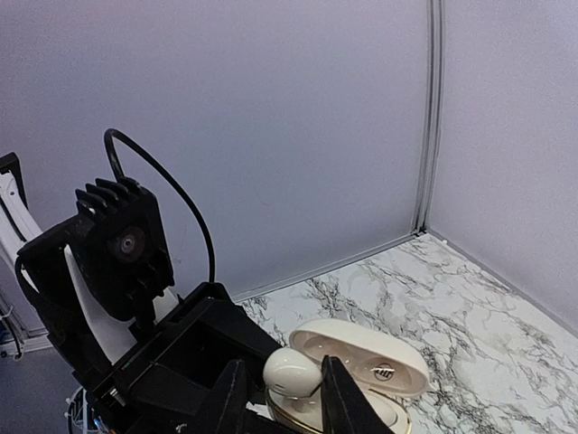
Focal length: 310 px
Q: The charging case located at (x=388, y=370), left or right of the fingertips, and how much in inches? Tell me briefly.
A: It comes to 1.4 in right.
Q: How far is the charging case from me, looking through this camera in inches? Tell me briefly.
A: It's roughly 3.8 in from the lens.
